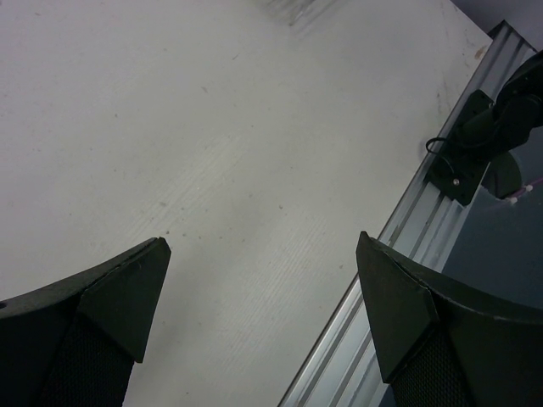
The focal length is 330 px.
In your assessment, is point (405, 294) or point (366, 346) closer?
point (405, 294)

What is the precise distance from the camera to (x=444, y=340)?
3.11 inches

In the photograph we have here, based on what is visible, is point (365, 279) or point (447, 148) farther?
point (447, 148)

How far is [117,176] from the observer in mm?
324

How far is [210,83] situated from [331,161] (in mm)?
170

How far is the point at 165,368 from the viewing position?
0.964 feet

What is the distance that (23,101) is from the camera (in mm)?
316

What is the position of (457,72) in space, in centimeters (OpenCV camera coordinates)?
(29.3, -21.6, 53.0)

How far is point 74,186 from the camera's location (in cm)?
31.0

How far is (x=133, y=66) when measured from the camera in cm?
36.0

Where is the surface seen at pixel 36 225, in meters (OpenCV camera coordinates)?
(-0.215, 0.018, 0.292)

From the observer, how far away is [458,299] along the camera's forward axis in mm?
77

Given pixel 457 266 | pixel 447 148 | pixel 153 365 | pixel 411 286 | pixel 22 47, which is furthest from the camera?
pixel 447 148

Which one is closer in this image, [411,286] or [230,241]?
[411,286]

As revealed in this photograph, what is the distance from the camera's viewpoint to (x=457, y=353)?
73 millimetres

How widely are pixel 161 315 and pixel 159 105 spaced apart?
0.714 feet

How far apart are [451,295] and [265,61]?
0.40 m

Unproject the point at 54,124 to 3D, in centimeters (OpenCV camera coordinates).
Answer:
(-21.7, -8.0, 31.9)

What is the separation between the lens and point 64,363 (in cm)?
7.8

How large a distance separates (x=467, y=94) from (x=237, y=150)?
0.39 meters

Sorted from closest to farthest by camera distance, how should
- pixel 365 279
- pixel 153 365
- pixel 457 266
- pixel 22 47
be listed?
pixel 365 279, pixel 153 365, pixel 22 47, pixel 457 266

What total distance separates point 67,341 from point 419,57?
0.58 metres

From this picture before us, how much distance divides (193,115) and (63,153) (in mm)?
133
